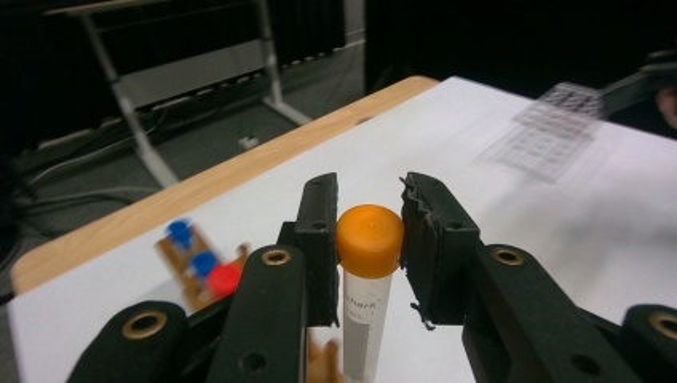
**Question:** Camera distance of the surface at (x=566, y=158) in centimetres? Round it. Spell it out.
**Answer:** Fifty centimetres

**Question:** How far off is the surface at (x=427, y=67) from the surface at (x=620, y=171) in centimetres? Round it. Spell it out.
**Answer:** One hundred twelve centimetres

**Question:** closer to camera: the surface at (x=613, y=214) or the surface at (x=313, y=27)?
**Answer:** The surface at (x=613, y=214)

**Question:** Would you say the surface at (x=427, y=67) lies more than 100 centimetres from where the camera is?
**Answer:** Yes

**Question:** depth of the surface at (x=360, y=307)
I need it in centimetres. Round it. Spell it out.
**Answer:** Twelve centimetres

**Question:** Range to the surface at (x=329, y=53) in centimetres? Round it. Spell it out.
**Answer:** Two hundred sixty-seven centimetres

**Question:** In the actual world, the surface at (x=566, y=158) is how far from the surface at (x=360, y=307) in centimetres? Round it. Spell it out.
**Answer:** Fifty-one centimetres

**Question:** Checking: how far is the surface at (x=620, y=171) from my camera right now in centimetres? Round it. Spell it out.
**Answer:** Forty-eight centimetres

